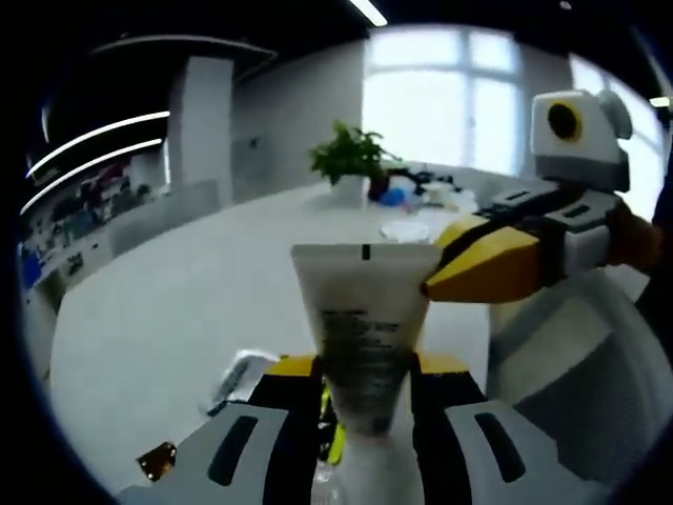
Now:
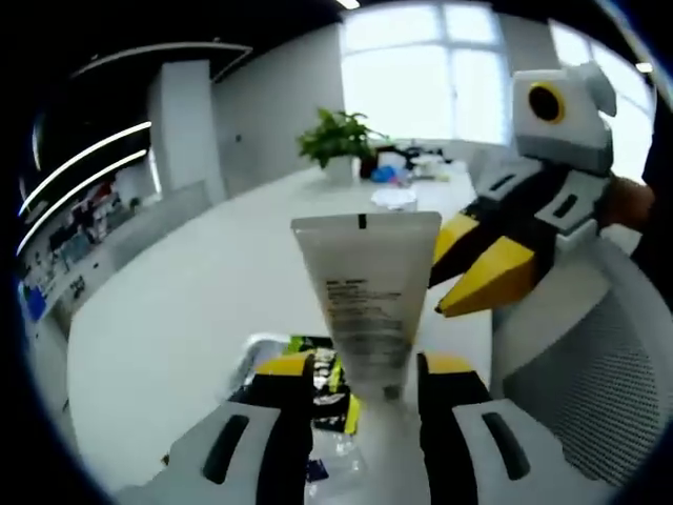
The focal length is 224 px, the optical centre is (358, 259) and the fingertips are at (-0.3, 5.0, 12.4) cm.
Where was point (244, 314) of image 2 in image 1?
[236, 325]
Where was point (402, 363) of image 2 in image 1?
[392, 395]
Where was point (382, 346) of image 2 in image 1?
[374, 377]
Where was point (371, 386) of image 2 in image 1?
[359, 418]
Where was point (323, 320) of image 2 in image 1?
[315, 344]
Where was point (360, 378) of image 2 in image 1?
[348, 409]
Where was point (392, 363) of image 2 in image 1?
[383, 395]
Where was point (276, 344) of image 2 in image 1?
[266, 361]
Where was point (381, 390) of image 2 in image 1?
[369, 423]
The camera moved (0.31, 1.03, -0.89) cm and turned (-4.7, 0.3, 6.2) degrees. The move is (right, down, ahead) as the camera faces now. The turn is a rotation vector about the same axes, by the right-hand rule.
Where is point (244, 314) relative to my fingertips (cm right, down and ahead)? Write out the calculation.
Match in image 1: (236, 325)
Lens distortion: too large to triangulate
Depth ~ 30.6 cm
Right of the camera ~ -17.6 cm
Down from the camera ~ 8.4 cm
Offset = (right, down, depth) - fingertips = (-17.6, 8.4, 30.6) - (-0.3, 5.0, 12.4) = (-17.3, 3.4, 18.2) cm
Between the fingers? no
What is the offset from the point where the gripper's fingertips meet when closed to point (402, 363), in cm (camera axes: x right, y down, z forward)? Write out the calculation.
Match in image 1: (392, 395)
Lens distortion: too large to triangulate
Depth ~ 13.1 cm
Right of the camera ~ 2.8 cm
Down from the camera ~ 6.7 cm
Offset = (right, down, depth) - fingertips = (2.8, 6.7, 13.1) - (-0.3, 5.0, 12.4) = (3.1, 1.7, 0.7) cm
Between the fingers? maybe
